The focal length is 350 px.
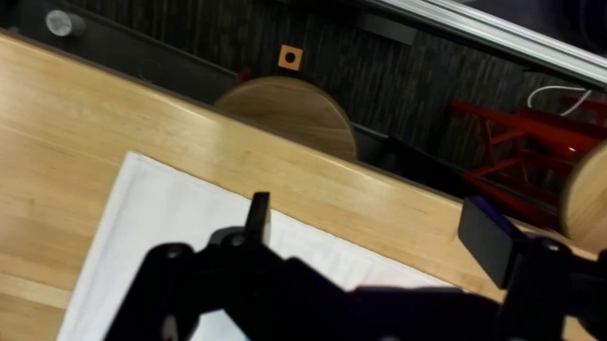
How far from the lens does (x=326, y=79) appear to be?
139.0cm

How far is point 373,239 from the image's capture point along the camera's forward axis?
423 mm

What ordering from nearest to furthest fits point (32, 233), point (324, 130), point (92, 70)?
point (92, 70), point (32, 233), point (324, 130)

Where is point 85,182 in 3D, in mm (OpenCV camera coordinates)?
(-239, 13, 380)

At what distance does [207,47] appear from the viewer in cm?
133.5

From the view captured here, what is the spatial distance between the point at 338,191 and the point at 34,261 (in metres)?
0.357

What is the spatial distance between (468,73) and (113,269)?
4.738 feet

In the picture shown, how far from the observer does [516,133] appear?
48.99 inches

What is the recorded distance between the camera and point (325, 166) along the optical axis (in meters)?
0.395

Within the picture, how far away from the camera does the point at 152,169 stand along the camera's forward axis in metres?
0.380

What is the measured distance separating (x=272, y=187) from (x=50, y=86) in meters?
0.250

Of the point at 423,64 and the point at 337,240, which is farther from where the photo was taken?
the point at 423,64

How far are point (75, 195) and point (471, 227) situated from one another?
0.399m

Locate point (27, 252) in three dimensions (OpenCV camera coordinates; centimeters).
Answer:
(-31.3, 9.3, 39.5)

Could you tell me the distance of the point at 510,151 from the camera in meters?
1.439

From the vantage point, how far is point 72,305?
41.4 cm

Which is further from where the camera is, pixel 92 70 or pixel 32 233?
pixel 32 233

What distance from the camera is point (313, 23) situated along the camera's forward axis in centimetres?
133.4

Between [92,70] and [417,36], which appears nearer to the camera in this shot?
[92,70]

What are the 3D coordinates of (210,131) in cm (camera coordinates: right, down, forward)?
(-10.2, -4.2, 37.8)

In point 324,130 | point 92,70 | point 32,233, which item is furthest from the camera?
point 324,130

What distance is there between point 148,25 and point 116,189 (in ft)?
3.758

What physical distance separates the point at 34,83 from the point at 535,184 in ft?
5.904
